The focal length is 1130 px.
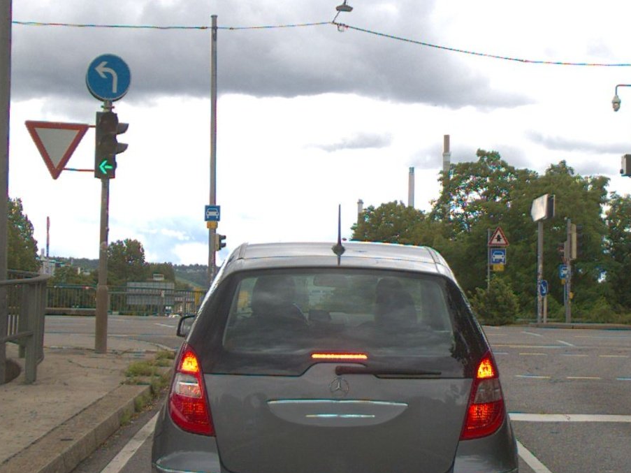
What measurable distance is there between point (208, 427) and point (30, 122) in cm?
1075

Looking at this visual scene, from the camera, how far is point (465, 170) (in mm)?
75656

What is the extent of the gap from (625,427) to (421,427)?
19.2 feet

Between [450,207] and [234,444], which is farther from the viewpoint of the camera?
[450,207]

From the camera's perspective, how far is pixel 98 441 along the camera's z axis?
8516 millimetres

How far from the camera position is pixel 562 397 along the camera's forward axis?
42.2ft

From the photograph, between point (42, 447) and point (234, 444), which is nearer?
point (234, 444)

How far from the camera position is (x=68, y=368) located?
43.3ft

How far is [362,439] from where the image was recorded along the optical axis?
5.06 meters

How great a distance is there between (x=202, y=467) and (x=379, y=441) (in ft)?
2.60

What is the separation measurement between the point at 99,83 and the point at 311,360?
1098cm

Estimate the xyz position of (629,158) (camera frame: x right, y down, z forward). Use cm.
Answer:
(815, -194, 2910)

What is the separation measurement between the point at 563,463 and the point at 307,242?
12.0 ft

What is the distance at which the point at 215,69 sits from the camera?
46.7m

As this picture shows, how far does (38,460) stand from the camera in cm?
724

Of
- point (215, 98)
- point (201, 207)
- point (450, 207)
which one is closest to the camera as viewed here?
point (201, 207)

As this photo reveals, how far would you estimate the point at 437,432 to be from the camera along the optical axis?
16.6ft

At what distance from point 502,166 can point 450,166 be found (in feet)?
12.0

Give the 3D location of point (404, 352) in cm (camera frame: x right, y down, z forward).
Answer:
(43, 54, 551)

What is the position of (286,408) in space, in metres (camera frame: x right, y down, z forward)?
(-0.13, 0.73, 5.05)

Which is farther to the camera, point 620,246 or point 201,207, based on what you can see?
point 620,246

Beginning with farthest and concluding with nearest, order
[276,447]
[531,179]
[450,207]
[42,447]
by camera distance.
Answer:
[450,207] → [531,179] → [42,447] → [276,447]

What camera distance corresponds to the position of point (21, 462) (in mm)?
7175
